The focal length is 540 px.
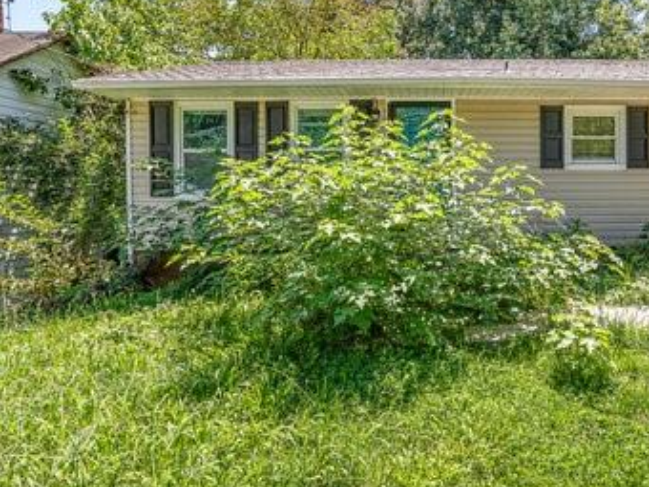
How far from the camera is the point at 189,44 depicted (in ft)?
55.3

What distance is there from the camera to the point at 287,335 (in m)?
4.33

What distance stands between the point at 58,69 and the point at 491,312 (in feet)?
37.9

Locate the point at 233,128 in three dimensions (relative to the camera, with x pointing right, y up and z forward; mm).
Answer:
(-1354, 1873, 8992)

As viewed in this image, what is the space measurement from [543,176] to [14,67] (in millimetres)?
10034

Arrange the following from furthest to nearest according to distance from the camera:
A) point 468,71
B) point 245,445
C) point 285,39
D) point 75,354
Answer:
point 285,39, point 468,71, point 75,354, point 245,445

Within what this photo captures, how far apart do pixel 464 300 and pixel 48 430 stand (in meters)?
2.71

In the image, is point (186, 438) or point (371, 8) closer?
point (186, 438)

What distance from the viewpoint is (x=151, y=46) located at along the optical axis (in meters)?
14.5

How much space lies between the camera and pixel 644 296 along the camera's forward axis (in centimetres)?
522

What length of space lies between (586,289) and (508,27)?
46.7 feet

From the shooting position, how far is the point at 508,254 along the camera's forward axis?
177 inches

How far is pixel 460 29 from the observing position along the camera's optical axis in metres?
18.4

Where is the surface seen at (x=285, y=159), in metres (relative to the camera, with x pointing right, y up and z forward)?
(-0.30, 0.77, 4.96)

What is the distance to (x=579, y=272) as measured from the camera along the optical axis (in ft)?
14.6

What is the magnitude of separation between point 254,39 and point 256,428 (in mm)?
16230

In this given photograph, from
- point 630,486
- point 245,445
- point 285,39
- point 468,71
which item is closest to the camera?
point 630,486

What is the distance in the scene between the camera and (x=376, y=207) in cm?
428

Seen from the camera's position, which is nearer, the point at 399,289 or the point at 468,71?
the point at 399,289

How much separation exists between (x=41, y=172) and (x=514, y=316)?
28.8ft

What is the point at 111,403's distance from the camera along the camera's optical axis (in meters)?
3.34

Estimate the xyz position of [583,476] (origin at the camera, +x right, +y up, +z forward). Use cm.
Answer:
(122, -109, 240)

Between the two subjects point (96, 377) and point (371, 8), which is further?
point (371, 8)
